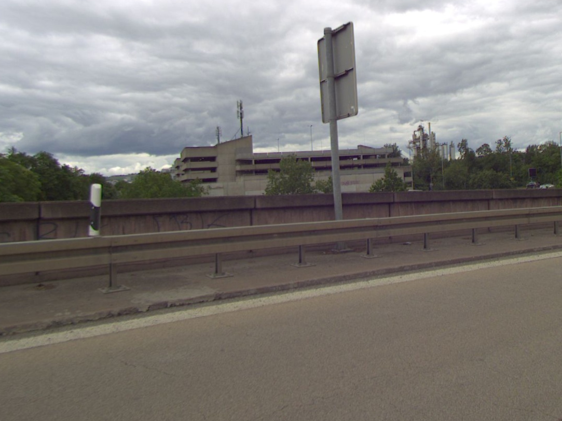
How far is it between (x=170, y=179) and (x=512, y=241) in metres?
37.9

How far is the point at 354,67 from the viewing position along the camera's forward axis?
8.27 m

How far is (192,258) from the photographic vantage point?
7.86 meters

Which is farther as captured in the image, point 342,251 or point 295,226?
point 342,251

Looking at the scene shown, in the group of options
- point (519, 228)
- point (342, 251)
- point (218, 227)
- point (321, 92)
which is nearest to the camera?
point (218, 227)

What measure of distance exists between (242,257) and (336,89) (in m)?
3.26

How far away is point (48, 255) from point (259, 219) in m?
3.47

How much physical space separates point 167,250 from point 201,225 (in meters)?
1.63

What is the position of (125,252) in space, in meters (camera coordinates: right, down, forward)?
(-1.72, 0.44, 6.05)

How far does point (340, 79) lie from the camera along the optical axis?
8.81 meters

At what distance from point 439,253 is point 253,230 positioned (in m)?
3.44

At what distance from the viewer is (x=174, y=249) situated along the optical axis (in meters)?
6.34

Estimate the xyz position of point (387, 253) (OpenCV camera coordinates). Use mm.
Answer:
(1782, 682, 8487)

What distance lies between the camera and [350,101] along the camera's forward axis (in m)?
8.61

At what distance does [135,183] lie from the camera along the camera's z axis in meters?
59.2

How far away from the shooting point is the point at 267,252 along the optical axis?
28.0 ft

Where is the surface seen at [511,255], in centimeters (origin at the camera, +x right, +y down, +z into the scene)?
(393, 75, 846)

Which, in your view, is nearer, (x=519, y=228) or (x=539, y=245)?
(x=539, y=245)

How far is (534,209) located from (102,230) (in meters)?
7.96

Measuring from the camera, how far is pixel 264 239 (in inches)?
275

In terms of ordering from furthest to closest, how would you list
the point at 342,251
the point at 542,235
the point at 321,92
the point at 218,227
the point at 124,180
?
the point at 124,180 → the point at 542,235 → the point at 321,92 → the point at 342,251 → the point at 218,227

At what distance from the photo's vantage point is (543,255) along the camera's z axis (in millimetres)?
8565
